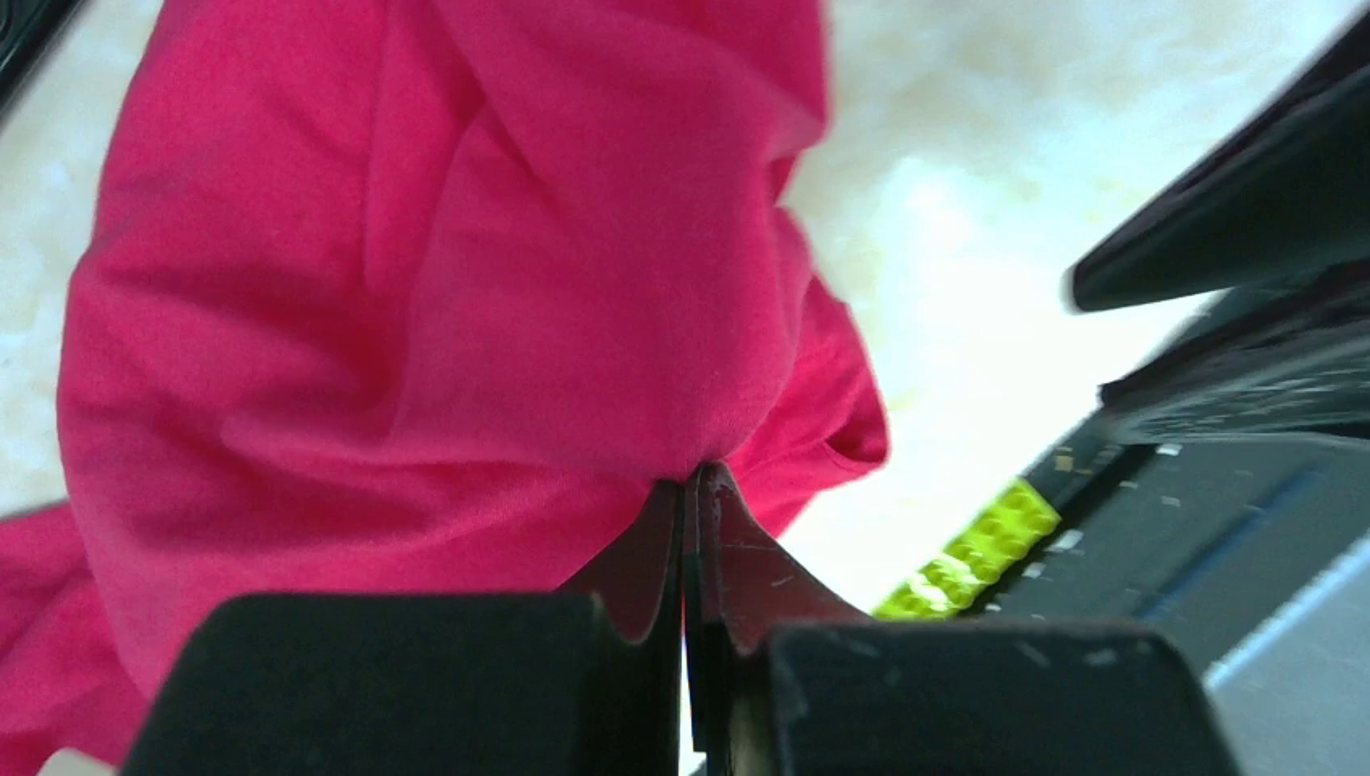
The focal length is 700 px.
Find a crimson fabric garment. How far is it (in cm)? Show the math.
Pixel: (454, 306)
Opposite edges: (58, 387), (874, 387)
Size in the image = 874 - 58 = 816 px
Actual size: about 25.4 cm
Depth = focal length * actual size / size in the image = 700 * 25.4 / 816 = 21.8 cm
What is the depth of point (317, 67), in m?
0.198
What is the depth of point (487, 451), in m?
0.196
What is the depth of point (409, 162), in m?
0.208
